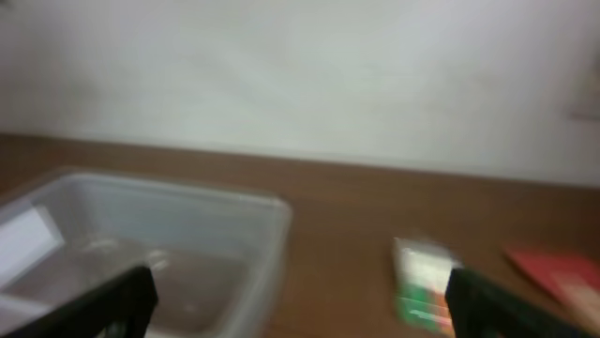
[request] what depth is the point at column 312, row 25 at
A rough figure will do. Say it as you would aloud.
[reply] Five hundred fifty-eight millimetres
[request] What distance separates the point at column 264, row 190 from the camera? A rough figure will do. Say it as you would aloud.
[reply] Five hundred fifty millimetres
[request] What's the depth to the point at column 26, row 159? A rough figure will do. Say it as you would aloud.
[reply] Six hundred sixty-four millimetres
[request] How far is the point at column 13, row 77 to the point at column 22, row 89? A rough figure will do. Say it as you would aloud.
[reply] Thirty-two millimetres
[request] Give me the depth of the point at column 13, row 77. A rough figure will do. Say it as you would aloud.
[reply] Seven hundred forty-seven millimetres
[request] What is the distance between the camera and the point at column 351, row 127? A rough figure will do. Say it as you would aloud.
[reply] Six hundred thirty-five millimetres
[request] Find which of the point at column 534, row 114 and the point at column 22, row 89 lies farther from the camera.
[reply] The point at column 22, row 89
